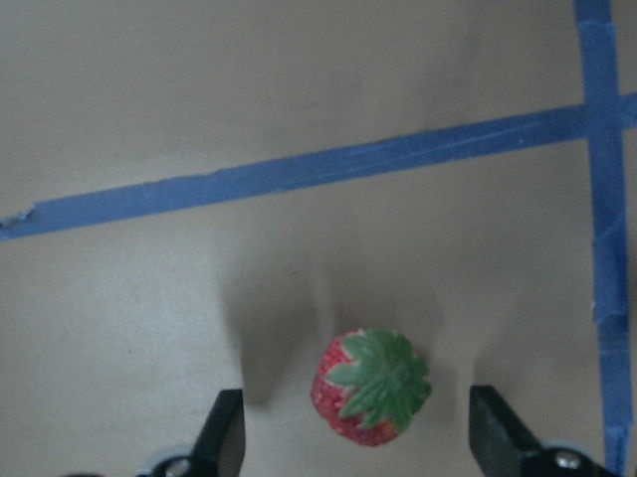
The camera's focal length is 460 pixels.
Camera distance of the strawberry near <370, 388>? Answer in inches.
Around 4.8 in.
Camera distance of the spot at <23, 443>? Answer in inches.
Around 6.4 in.
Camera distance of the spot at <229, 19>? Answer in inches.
Around 5.3 in.
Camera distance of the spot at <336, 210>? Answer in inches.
Around 5.7 in.
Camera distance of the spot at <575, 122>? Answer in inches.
Around 5.4 in.
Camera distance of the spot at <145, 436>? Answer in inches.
Around 6.3 in.
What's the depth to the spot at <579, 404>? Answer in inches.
Approximately 6.1 in.
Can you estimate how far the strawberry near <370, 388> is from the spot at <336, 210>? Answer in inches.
That's roughly 2.1 in.
